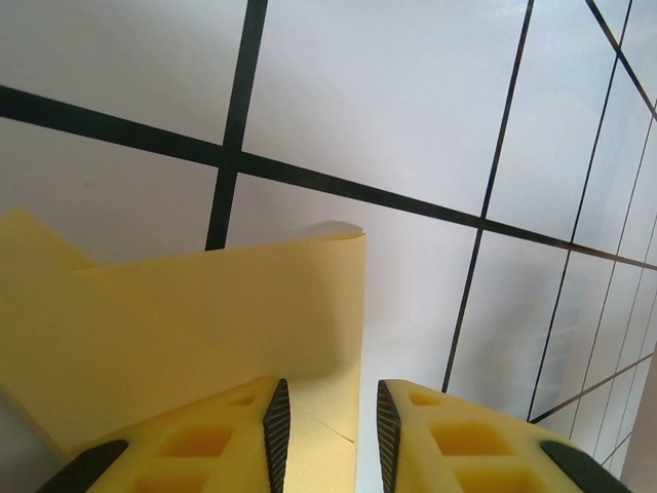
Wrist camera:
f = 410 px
depth of the paper at (205, 318) = 3.0 in
proximity winner the point at (330, 277) vs the point at (473, 97) = the point at (330, 277)
the point at (340, 407) → the point at (330, 277) length = 1.4 in
the point at (309, 22) camera range = 3.2 in
